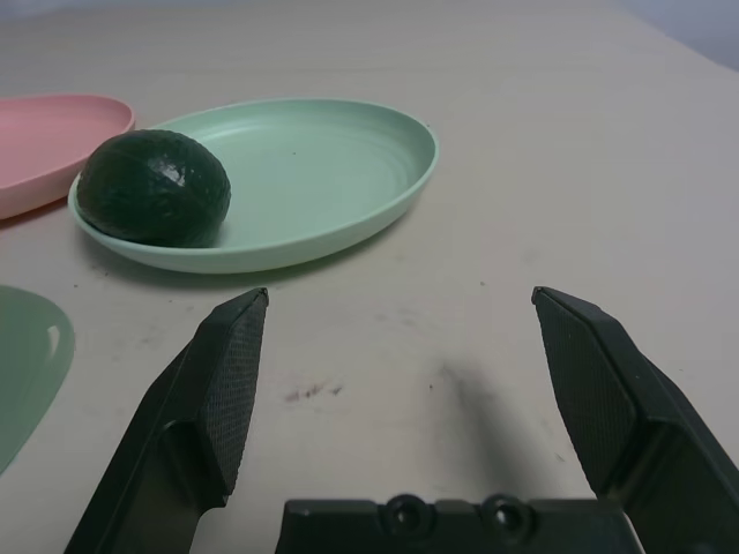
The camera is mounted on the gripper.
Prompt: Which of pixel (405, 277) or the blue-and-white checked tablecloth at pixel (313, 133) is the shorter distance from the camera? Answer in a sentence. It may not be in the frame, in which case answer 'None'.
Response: None

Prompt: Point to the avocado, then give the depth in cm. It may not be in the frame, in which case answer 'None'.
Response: (151, 188), 17 centimeters

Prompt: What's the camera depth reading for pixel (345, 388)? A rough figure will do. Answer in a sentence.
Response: From the lens, pixel (345, 388) is about 15 centimeters away.

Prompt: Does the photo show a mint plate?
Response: Yes.

